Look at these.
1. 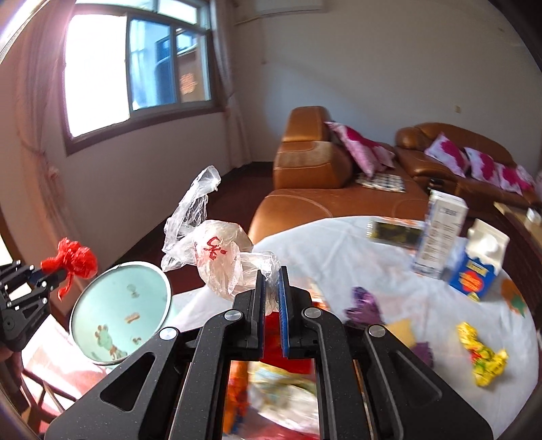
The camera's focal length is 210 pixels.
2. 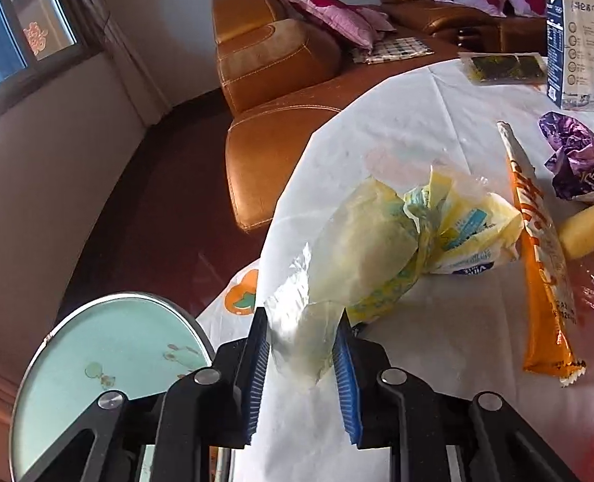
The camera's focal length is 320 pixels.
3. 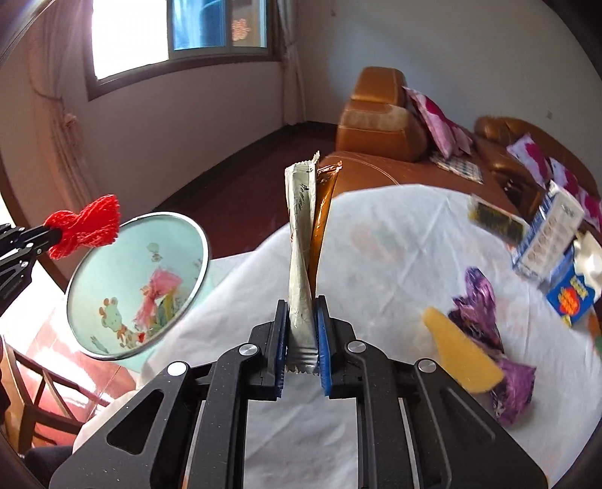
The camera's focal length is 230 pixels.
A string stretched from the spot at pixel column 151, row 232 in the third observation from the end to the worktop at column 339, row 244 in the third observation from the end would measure 146 cm.
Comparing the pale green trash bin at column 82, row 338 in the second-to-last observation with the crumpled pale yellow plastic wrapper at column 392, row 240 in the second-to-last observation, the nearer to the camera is the crumpled pale yellow plastic wrapper.
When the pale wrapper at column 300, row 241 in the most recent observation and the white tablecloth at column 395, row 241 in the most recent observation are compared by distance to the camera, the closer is the pale wrapper.
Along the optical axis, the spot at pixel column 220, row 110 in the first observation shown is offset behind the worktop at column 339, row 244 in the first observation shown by 177 cm.
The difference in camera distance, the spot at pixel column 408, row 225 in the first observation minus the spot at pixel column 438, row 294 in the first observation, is 11 cm.
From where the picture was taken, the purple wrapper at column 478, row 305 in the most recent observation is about 13 cm away.
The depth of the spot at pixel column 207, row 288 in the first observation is 27 cm.
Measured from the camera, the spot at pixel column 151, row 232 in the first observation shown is 141 cm away.
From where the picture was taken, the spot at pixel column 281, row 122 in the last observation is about 220 cm away.
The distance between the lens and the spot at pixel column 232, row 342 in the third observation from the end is 7 cm.
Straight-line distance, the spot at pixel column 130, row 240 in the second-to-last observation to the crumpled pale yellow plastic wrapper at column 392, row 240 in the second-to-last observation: 159 cm.
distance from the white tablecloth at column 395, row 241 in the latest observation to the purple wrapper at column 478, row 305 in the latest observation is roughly 12 cm
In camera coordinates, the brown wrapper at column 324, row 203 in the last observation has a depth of 11 cm.
